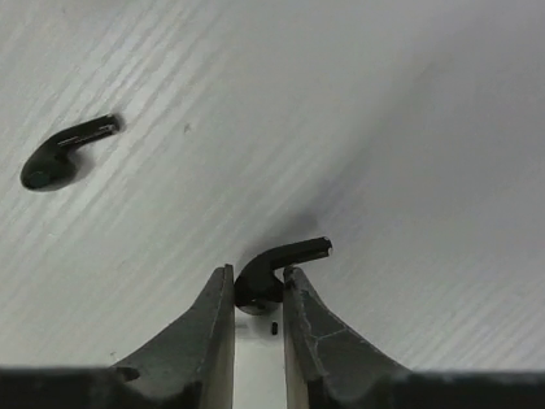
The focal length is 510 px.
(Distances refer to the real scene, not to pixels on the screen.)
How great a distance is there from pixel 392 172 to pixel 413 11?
4.5 cm

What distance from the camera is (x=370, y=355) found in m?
0.084

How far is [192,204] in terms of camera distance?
0.156m

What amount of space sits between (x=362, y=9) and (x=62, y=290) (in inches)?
4.97

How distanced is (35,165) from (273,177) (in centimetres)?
6.9

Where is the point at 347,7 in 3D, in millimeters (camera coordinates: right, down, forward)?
(21, -55, 142)

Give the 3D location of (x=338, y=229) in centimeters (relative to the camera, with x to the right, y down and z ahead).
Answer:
(2.0, 0.8, 15.6)

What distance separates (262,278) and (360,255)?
1.33 inches

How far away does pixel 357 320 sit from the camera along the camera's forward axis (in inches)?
6.40

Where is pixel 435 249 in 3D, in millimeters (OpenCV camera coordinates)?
(50, 14, 157)

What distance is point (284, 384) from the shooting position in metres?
0.169

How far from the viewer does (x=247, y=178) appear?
0.154 meters

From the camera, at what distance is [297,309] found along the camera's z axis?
4.23 inches

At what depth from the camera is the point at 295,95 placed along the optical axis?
148mm

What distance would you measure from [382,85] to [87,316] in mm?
118

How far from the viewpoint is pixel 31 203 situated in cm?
15.7

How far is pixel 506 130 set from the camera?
5.82 inches
